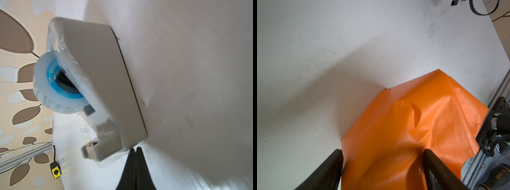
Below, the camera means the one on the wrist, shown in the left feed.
- camera depth of the spot at pixel (15,104): 40.4 cm.
- distance camera to the spot at pixel (53,79): 8.5 cm.
- real distance the spot at pixel (53,54) to the spot at pixel (116,125): 7.2 cm.
- distance between the grey plastic tape dispenser seen at (103,82) and the spot at pixel (15,104): 48.7 cm.
- sensor-to-grey plastic tape dispenser seen at (103,82) distance: 8.6 cm.
